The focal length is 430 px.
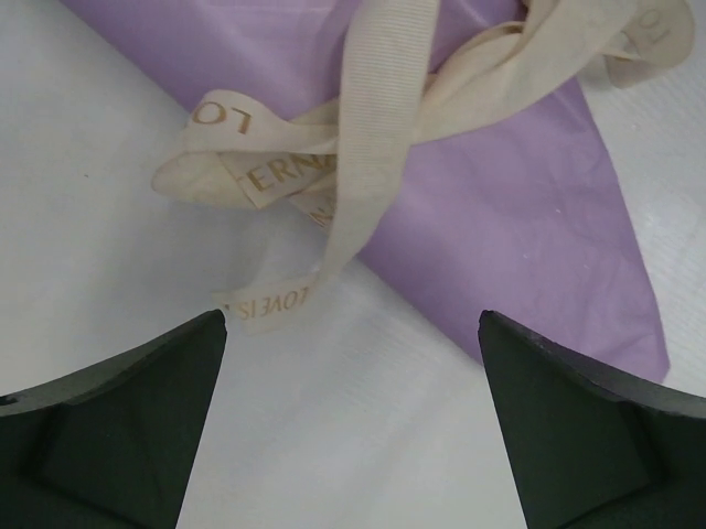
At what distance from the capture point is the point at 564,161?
0.183 meters

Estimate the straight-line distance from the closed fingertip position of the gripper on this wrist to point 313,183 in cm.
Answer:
5.1

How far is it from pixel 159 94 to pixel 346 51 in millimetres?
113

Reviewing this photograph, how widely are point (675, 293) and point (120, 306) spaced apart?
0.302 meters

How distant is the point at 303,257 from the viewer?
218 mm

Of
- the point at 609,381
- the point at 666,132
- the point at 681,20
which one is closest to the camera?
the point at 609,381

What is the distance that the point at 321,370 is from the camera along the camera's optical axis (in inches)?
9.24

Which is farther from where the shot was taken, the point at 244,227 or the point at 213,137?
the point at 244,227

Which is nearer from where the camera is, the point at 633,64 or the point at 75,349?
the point at 633,64

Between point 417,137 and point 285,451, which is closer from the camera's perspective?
point 417,137

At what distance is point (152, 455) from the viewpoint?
97 mm

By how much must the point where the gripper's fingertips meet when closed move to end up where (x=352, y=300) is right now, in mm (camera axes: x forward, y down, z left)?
(77, -2, 0)

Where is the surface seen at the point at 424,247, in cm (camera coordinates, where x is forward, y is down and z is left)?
(17.4, -1.0, -2.7)

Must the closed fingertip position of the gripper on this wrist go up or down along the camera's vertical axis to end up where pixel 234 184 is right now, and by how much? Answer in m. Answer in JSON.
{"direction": "up", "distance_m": 0.047}

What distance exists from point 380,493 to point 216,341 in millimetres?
172

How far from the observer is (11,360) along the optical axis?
0.219 meters

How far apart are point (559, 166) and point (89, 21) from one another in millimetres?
183

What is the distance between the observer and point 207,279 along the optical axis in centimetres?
21.6

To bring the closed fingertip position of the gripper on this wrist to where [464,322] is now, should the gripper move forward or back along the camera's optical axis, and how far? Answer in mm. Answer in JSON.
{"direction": "forward", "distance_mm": 44}

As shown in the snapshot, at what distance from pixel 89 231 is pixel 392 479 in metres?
0.213

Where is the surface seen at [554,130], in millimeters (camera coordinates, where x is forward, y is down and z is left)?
(175, -57, -81)

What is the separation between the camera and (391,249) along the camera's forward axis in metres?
0.174

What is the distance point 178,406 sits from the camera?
111mm

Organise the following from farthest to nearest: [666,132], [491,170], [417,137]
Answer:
[666,132] > [491,170] > [417,137]

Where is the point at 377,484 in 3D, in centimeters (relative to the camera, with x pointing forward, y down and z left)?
(25.6, 12.7, -1.3)

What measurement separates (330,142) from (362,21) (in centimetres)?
3.4

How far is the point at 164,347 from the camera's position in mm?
106
